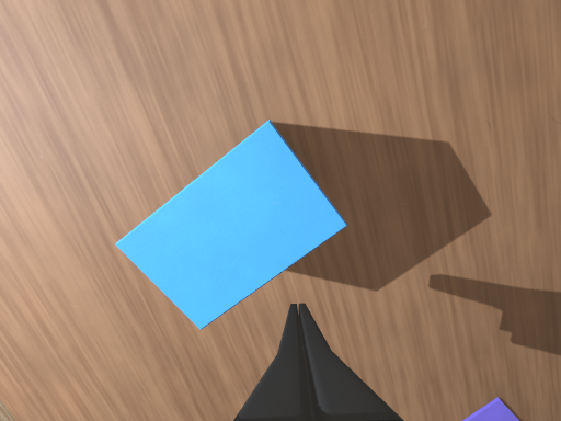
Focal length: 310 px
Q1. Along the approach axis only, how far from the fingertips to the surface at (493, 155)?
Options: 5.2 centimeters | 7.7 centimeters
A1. 7.7 centimeters

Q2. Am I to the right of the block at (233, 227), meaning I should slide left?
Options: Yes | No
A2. Yes

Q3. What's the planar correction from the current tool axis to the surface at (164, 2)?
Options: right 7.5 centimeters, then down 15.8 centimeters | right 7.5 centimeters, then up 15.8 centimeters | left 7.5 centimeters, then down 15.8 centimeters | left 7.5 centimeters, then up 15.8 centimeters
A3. left 7.5 centimeters, then up 15.8 centimeters

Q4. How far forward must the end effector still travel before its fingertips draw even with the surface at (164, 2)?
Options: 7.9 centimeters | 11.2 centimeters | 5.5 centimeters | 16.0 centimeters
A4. 7.9 centimeters

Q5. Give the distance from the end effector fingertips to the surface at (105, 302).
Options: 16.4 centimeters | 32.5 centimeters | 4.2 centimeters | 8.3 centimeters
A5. 16.4 centimeters

